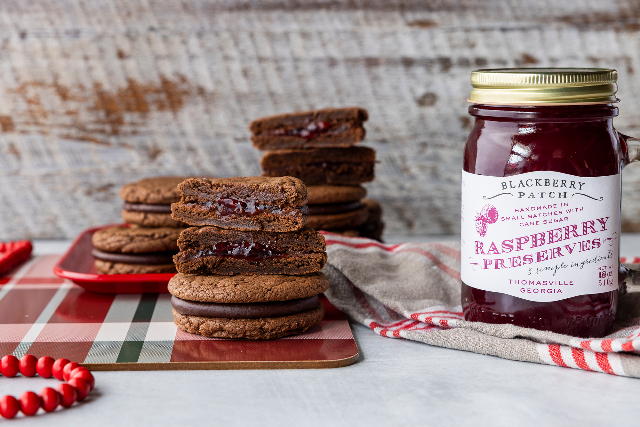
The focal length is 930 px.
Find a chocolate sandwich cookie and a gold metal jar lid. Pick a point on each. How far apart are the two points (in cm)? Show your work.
Chocolate sandwich cookie: at (247, 287), depth ~ 45.9 cm
Gold metal jar lid: at (544, 85), depth ~ 42.7 cm
Gap across the image ~ 16.8 cm
Depth gap = 45.9 - 42.7 = 3.2 cm
Total distance = sqrt(gap across the image**2 + depth gap**2) = sqrt(16.8**2 + 3.2**2) = 17.1 cm
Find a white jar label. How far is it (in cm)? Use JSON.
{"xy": [540, 233], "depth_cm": 44.0}
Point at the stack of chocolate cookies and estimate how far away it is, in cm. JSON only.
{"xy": [246, 258], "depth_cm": 47.9}
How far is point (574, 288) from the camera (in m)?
0.44
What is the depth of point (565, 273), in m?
0.44
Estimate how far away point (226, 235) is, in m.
0.47
